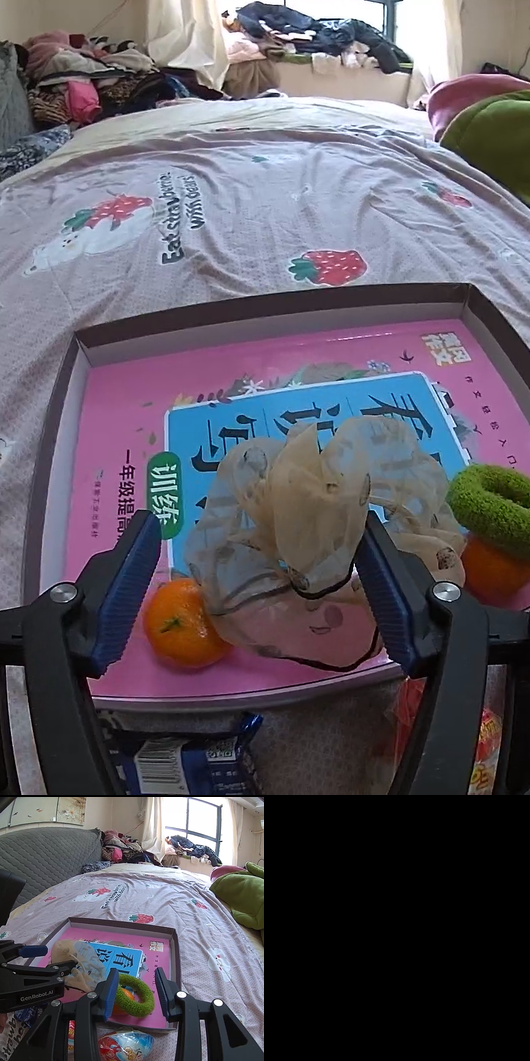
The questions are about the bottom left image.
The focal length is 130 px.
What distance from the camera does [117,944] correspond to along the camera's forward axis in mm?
281

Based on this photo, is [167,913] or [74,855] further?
[74,855]

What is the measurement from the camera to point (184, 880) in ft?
2.585

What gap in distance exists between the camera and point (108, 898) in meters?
0.490

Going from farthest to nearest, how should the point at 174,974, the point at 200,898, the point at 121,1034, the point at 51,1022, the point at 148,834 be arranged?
the point at 148,834, the point at 200,898, the point at 174,974, the point at 121,1034, the point at 51,1022

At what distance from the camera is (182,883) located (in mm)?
692

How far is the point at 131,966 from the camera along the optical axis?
23.1 cm

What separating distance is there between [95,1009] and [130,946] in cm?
21.3

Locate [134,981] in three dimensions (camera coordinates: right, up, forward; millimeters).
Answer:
(3, -76, 170)

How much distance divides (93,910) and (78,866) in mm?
986

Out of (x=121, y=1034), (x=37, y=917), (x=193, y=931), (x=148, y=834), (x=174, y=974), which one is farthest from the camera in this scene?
(x=148, y=834)

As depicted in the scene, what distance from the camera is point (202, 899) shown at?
51.0cm

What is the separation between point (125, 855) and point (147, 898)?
59.49 inches

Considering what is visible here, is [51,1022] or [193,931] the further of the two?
[193,931]

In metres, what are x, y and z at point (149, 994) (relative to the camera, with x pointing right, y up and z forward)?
(0.023, -0.088, 0.151)

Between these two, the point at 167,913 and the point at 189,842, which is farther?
the point at 189,842

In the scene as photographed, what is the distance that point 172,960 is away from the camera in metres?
0.235

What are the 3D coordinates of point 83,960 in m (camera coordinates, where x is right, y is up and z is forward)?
(-0.066, -0.042, 0.155)

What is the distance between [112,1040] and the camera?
89mm

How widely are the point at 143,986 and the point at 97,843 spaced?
1.751m

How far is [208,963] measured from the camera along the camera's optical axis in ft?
0.748

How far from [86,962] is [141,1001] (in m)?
0.090

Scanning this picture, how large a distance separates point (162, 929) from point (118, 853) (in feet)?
5.563
